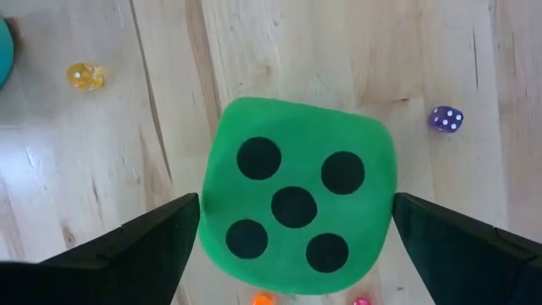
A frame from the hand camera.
spatial distance the green die at [296, 199] to the bench at [102, 169]	151 mm
camera-to-green die at [296, 199] distance	109 mm
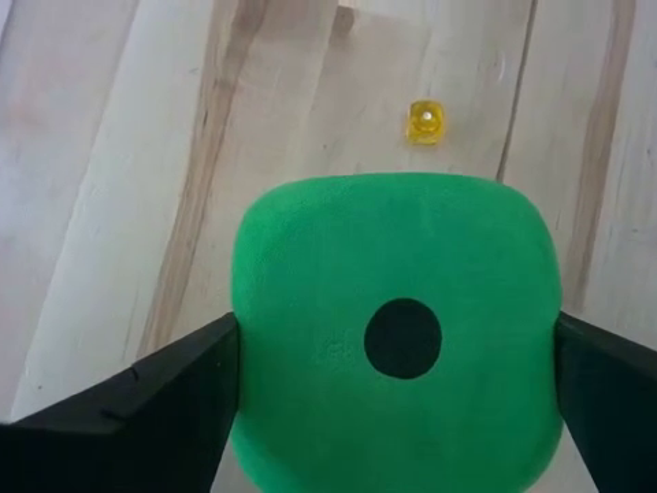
spatial distance the bright green die at [394, 341] to the spot at [134, 449]	54 mm
camera-to-bright green die at [394, 341] distance	96 mm
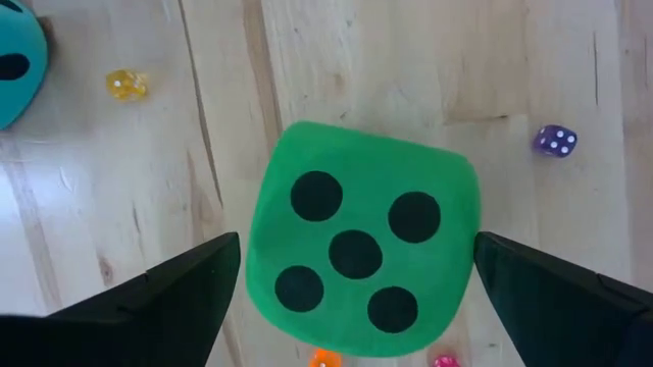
spatial distance the spot at [14, 230] to the spot at [325, 61]	221 mm
camera-to-green die at [362, 254] distance	110 mm
